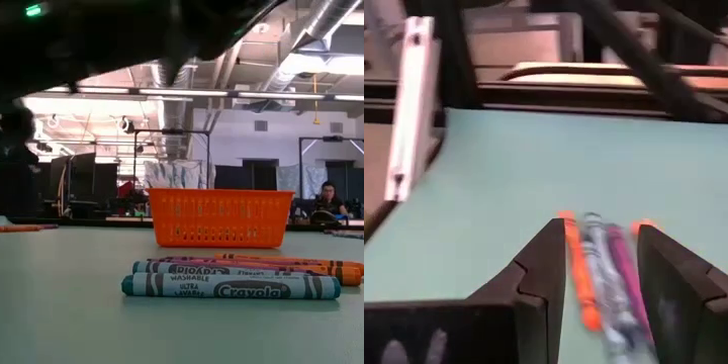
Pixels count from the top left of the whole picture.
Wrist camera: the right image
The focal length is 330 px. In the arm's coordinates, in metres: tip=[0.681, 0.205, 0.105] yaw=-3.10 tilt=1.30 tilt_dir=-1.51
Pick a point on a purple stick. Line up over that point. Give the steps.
Purple stick: at (625, 265)
Going straight down, the gripper lands at: (608, 358)
Offset right in the image: about 0.014 m
Offset up in the image: about 0.049 m
Image right, in the arm's axes = (cos(yaw), sin(yaw)) = (cos(-3.10), sin(-3.10)) = (-0.999, -0.042)
Image up, in the arm's axes = (-sin(yaw), cos(yaw)) = (0.042, -0.999)
Move = offset right * image right + offset up * image up = 0.014 * (-0.999, -0.042) + 0.049 * (0.042, -0.999) = (-0.012, -0.050) m
Target = tip + move = (0.681, 0.205) + (-0.012, -0.050) = (0.669, 0.155) m
Distance to move = sqrt((-0.012)^2 + (-0.050)^2) = 0.051 m
Lined up before the move (within 0.02 m)? 0.051 >= 0.02, so no
